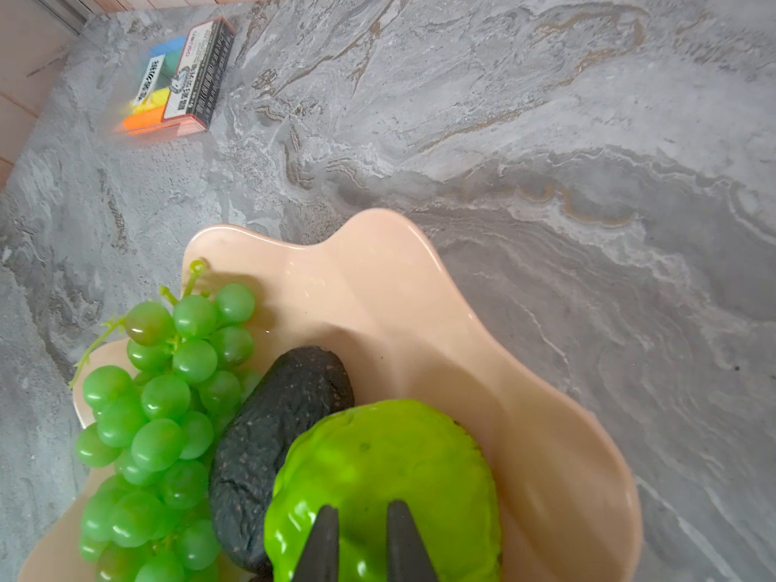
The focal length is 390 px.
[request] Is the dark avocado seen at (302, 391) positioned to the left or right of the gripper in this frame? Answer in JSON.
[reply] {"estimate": "left"}
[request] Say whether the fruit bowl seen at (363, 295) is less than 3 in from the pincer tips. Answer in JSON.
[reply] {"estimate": false}
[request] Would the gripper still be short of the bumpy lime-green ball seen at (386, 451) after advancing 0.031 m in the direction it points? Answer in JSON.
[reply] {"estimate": false}
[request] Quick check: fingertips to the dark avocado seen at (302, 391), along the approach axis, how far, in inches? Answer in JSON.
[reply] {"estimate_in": 2.7}
